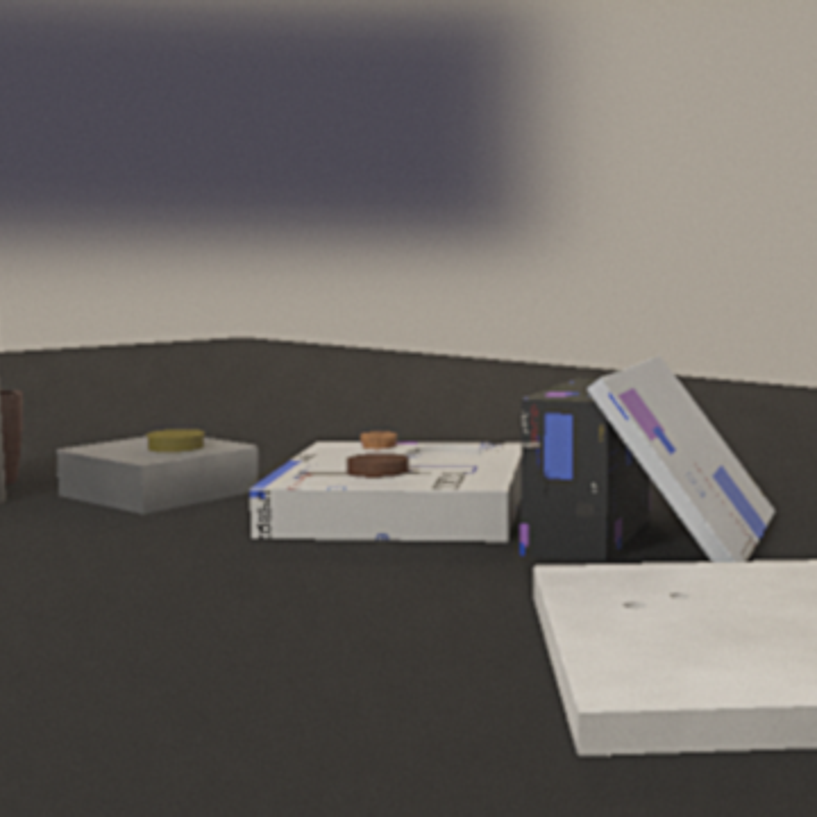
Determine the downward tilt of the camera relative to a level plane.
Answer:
8 degrees
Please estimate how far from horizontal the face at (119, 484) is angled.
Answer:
90 degrees
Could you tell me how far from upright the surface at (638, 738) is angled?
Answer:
0 degrees
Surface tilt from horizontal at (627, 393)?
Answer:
52 degrees
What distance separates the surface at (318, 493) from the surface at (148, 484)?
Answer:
115mm
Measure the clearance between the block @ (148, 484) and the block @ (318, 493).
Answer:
29mm
